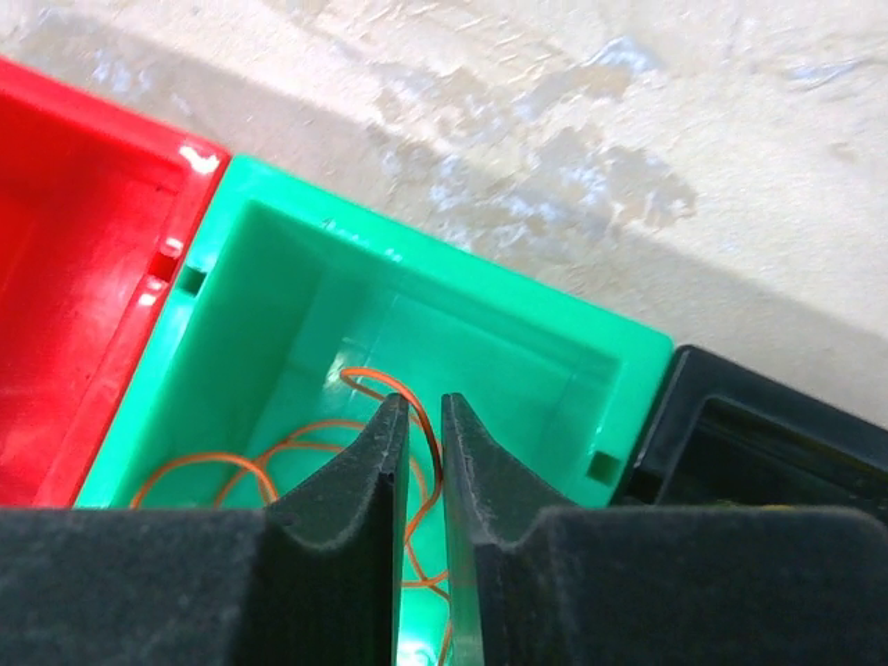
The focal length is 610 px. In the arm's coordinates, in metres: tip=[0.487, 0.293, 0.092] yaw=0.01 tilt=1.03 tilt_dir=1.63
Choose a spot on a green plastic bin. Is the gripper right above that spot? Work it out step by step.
Green plastic bin: at (318, 290)
Spot straight below the gripper: (444, 409)
Gap right in the picture ~ -0.047 m
Gap up in the picture ~ 0.044 m
Picture right, in the arm's axes = (cos(yaw), sin(yaw)) = (cos(0.01), sin(0.01)) = (1.000, 0.010)
Picture up, in the arm's axes = (-sin(yaw), cos(yaw)) = (-0.010, 1.000)
Move = gap right * picture right + gap up * picture up = -0.047 * (1.000, 0.010) + 0.044 * (-0.010, 1.000) = (-0.047, 0.044) m
Goal = tip + move = (0.487, 0.293) + (-0.047, 0.044) = (0.440, 0.337) m
Distance to move = sqrt((-0.047)**2 + 0.044**2) = 0.064 m
Lined up (within 0.02 m)? 0.064 >= 0.02, so no
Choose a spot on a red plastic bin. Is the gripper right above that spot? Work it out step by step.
Red plastic bin: at (20, 197)
Spot straight below the gripper: (444, 409)
Gap right in the picture ~ -0.162 m
Gap up in the picture ~ 0.082 m
Picture right, in the arm's axes = (cos(yaw), sin(yaw)) = (cos(0.01), sin(0.01)) = (1.000, 0.010)
Picture up, in the arm's axes = (-sin(yaw), cos(yaw)) = (-0.010, 1.000)
Move = gap right * picture right + gap up * picture up = -0.162 * (1.000, 0.010) + 0.082 * (-0.010, 1.000) = (-0.163, 0.080) m
Goal = tip + move = (0.487, 0.293) + (-0.163, 0.080) = (0.324, 0.373) m
Distance to move = sqrt((-0.163)**2 + 0.080**2) = 0.182 m
Lined up (within 0.02 m)? 0.182 >= 0.02, so no
